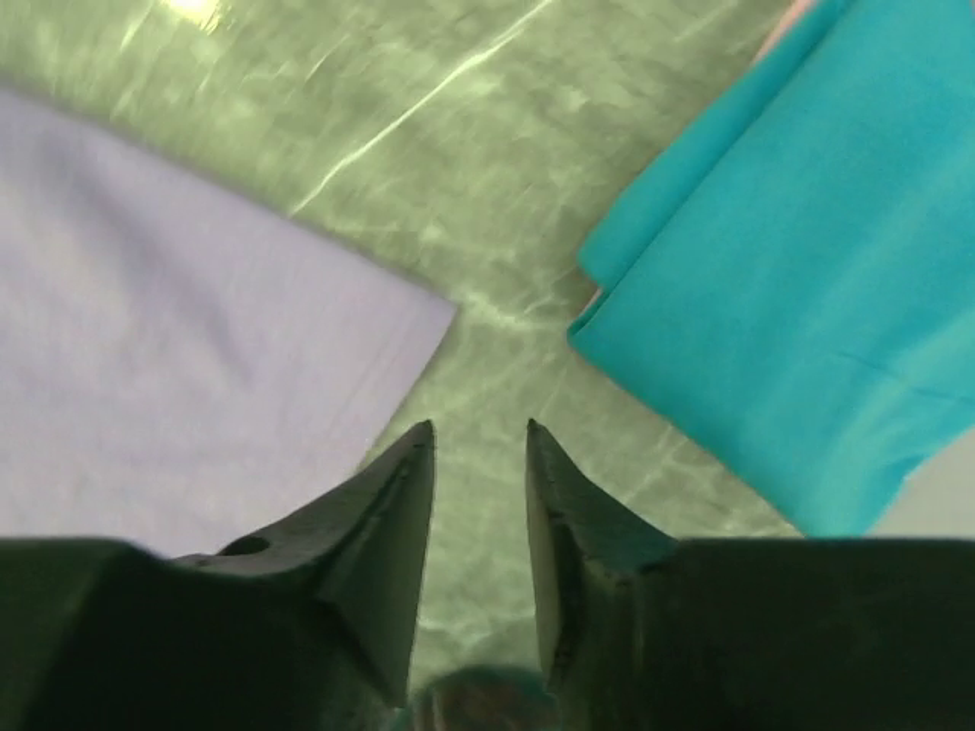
How far do I shift left or right to line up with the fabric seen at (783, 267)?
right 0.124 m
Relative to my gripper, is the lavender cloth seen at (207, 361) on the left or the right?
left
how far in front of the tool tip is the fabric seen at (783, 267), along the approach
0.110 m
The lavender cloth seen at (207, 361) — how far ahead of the fingertips along the approach axis?
0.074 m
